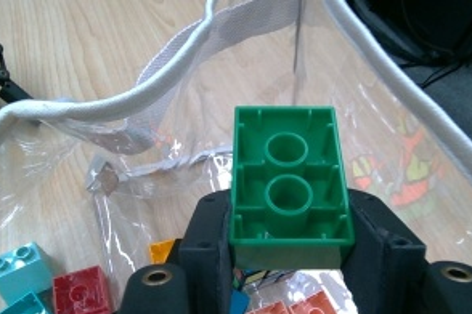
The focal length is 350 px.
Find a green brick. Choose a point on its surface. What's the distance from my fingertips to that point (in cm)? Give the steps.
Where the fingertips would meet: pixel (285, 212), depth ≈ 11.2 cm
Green brick: pixel (289, 185), depth ≈ 9.1 cm
Ahead = object depth - fingertip depth = 9.1 - 11.2 = -2.1 cm
Right of the fingertips ≈ -0.1 cm
Down from the fingertips ≈ -0.8 cm
Distance = √(ahead² + right² + down²) = √((-2.1)² + (-0.1)² + (-0.8)²) = 2.2 cm
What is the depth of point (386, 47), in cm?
145.2
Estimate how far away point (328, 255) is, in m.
0.089
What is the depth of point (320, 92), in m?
0.411
